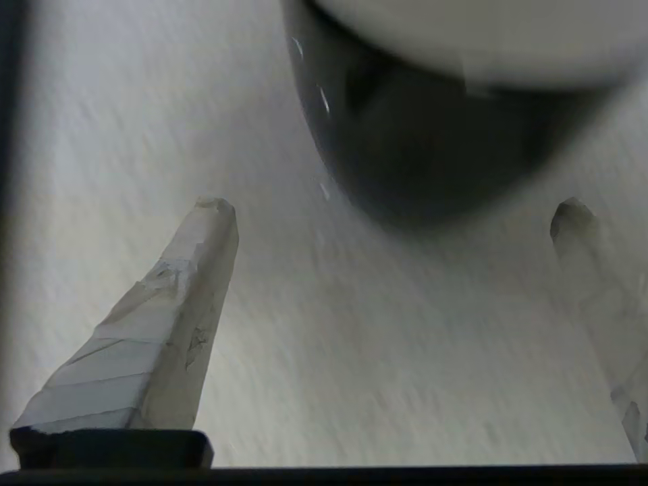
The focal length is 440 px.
Checking: how far is point (71, 27) from my camera right now? Reply in plain English. The z-distance from the camera to point (71, 27) is 166 mm.
Could you estimate how far point (21, 92) is from the camera? Reply in plain English. From the viewpoint of this photo, point (21, 92) is 166 mm away.
From point (21, 92), how far is point (197, 57)? Reply in plain English. As the crow flies, point (21, 92) to point (197, 57) is 64 mm.
Distance of point (109, 57) from the lens? Reply in plain English. From the lens, point (109, 57) is about 165 mm away.
Guess how far point (197, 57) is from the lens. Reply in plain English. The z-distance from the camera to point (197, 57) is 165 mm.
From this vantage point, how far off is point (122, 88)? Reply in plain English. Point (122, 88) sits 164 mm from the camera.
